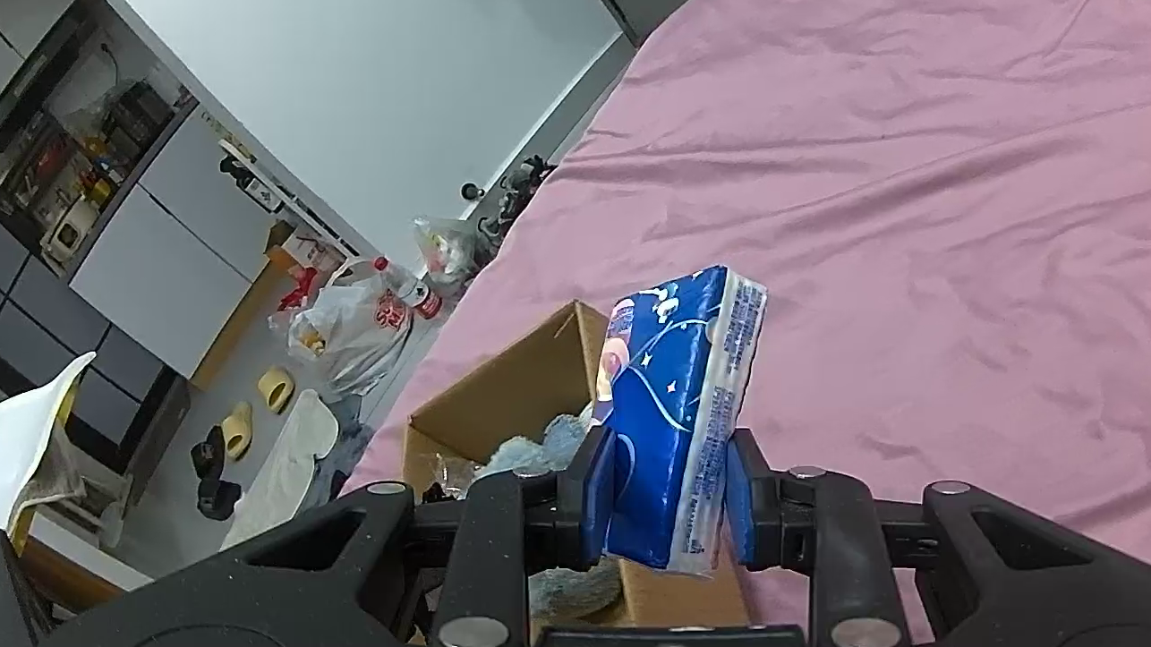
Q: Guess the length of the blue tissue pack. (in millimetres) Use a full sentence.
A: Lengthwise, the blue tissue pack comes in at around 60 mm.
Q: Which has more distance from the camera: the blue tissue pack or the cardboard box at pixel <545, 376>? Use a full sentence.
A: Looking at the cardboard box at pixel <545, 376> and the blue tissue pack, the one further back is the cardboard box.
Q: Find the real distance, not the image one, between the cardboard box at pixel <545, 376> and the blue tissue pack at pixel <675, 368>. (in millimetres) Use a full sentence.
A: Measured point to point, the cardboard box at pixel <545, 376> and the blue tissue pack at pixel <675, 368> are 273 mm apart.
